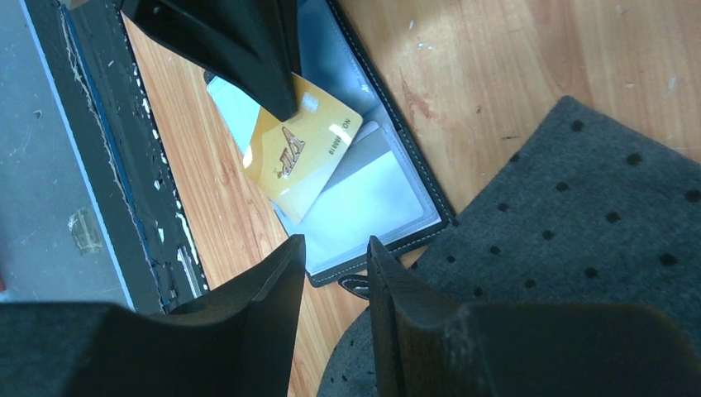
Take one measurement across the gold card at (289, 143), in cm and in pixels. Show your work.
Real size ≈ 5.1 cm
Edges: (256, 123), (333, 171)
Size in the image = √((333 − 256)² + (171 − 123)²) = 91 px
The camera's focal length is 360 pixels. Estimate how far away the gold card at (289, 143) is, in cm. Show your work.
Depth = focal length × real size / size in the image = 360 × 5.1 / 91 = 20.2 cm
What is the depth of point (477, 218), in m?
0.156
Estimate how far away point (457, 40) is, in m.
0.160
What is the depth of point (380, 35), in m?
0.176
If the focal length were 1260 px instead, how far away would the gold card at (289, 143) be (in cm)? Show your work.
Depth = focal length × real size / size in the image = 1260 × 5.1 / 91 = 70.6 cm
